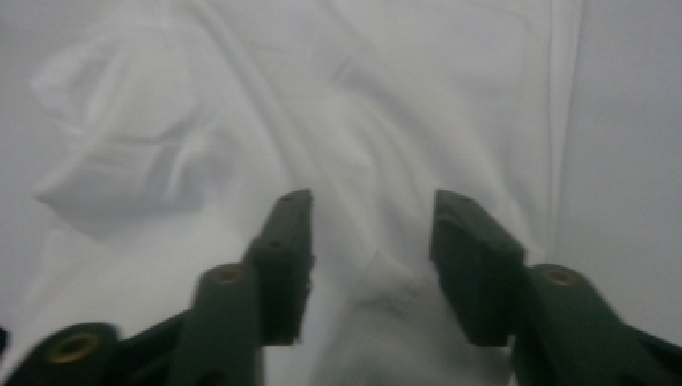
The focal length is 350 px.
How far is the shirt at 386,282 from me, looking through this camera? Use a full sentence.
From where the picture was taken, the shirt at 386,282 is about 12 cm away.
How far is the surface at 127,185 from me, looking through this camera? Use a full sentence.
From where the picture was taken, the surface at 127,185 is about 15 cm away.
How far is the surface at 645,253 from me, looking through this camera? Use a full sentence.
From where the picture was taken, the surface at 645,253 is about 13 cm away.
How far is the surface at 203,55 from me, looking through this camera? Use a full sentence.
From where the picture was taken, the surface at 203,55 is about 17 cm away.
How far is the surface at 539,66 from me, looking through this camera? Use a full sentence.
From where the picture was taken, the surface at 539,66 is about 16 cm away.
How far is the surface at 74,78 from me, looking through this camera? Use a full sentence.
From where the picture was taken, the surface at 74,78 is about 18 cm away.
